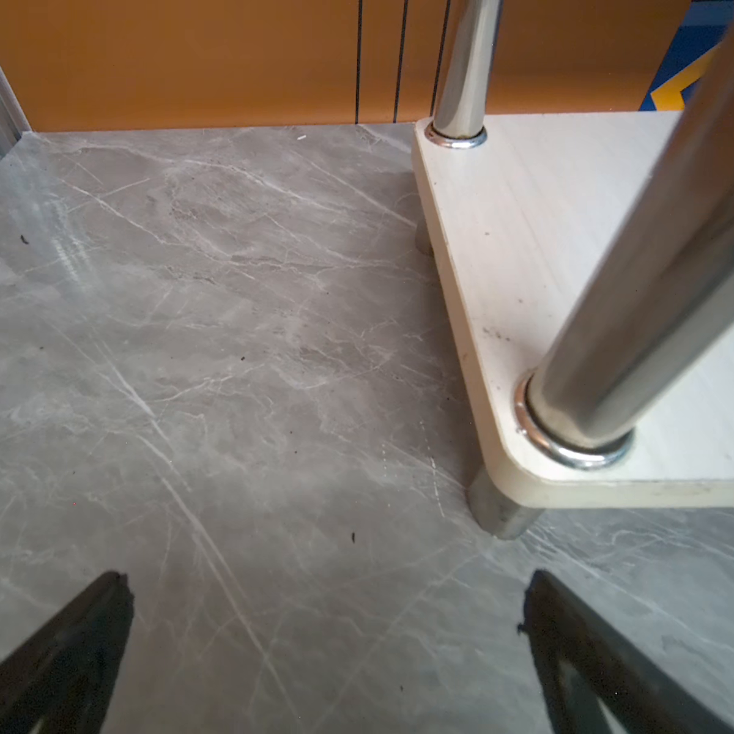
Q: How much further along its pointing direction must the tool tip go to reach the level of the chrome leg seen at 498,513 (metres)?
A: 0.05
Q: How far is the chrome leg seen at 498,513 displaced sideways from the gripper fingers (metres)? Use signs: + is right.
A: +0.06
